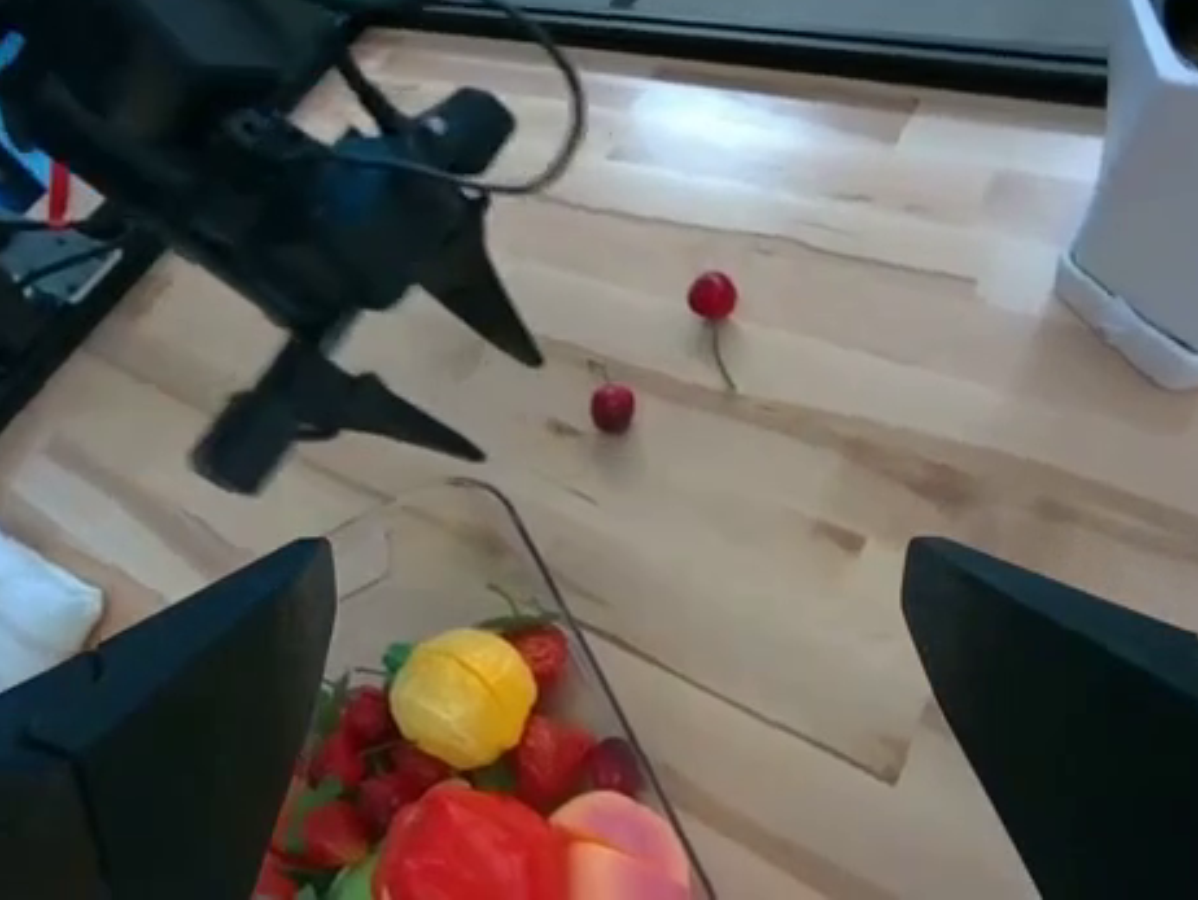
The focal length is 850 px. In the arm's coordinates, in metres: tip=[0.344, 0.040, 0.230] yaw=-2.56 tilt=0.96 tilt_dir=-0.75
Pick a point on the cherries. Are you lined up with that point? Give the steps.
Cherries: at (610, 411)
Going straight down, the gripper lands at: (812, 821)
Gap right in the image ≈ -0.066 m
Gap up in the image ≈ 0.180 m
Image right, in the arm's axes = (cos(yaw), sin(yaw)) = (cos(-2.56), sin(-2.56)) = (-0.836, -0.549)
Image up, in the arm's axes = (-sin(yaw), cos(yaw)) = (0.549, -0.836)
Move = gap right × image right + gap up × image up = -0.066 × (-0.836, -0.549) + 0.180 × (0.549, -0.836) = (0.154, -0.114) m
Goal = tip + move = (0.344, 0.040) + (0.154, -0.114) = (0.498, -0.074) m
Distance to move = √(0.154² + (-0.114)²) = 0.192 m
Lined up (within 0.02 m)? 0.192 ≥ 0.02, so no
